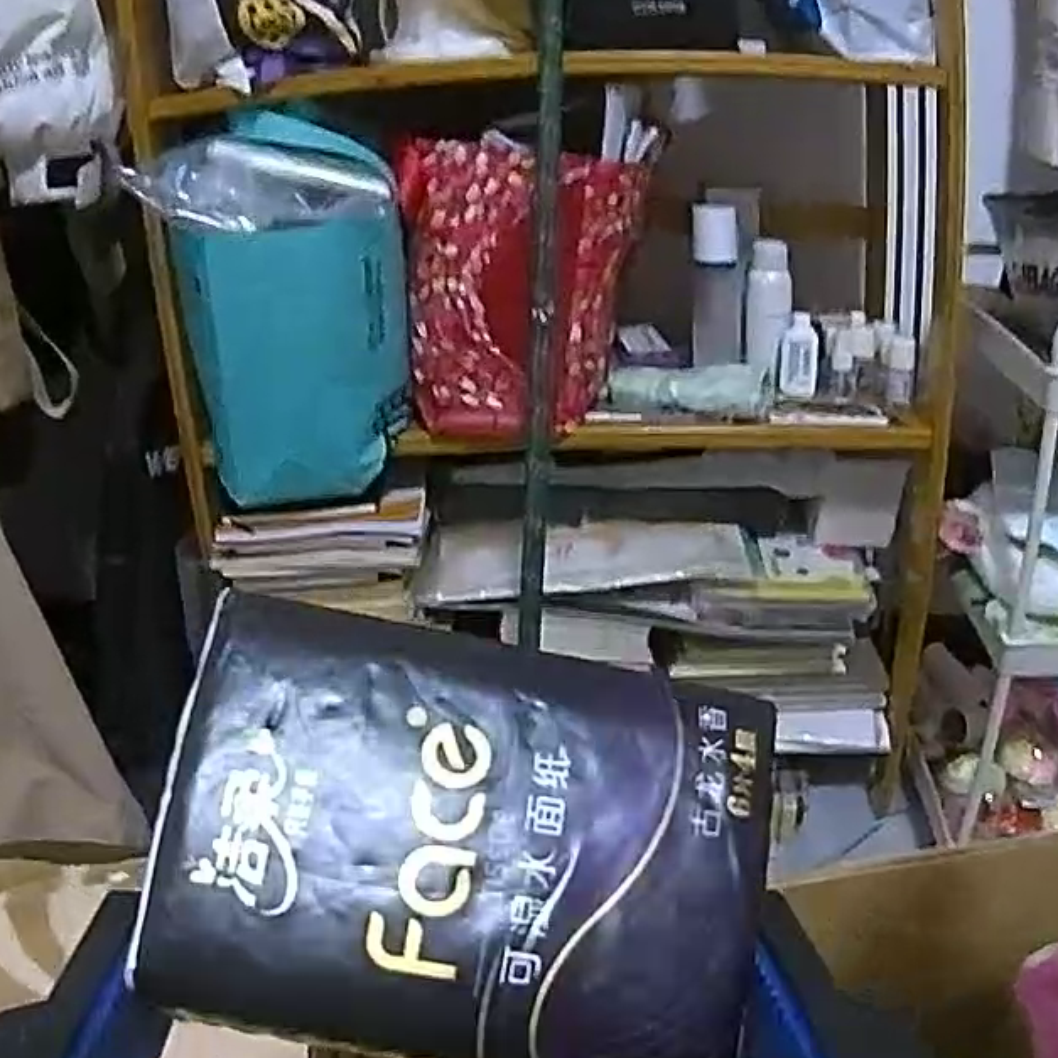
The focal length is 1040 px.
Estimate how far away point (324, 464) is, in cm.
88.6
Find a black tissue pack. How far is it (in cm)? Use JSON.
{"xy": [444, 847], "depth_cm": 10.1}
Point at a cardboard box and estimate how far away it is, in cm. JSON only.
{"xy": [932, 930], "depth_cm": 27.5}
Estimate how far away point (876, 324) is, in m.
0.916
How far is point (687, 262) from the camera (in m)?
0.968
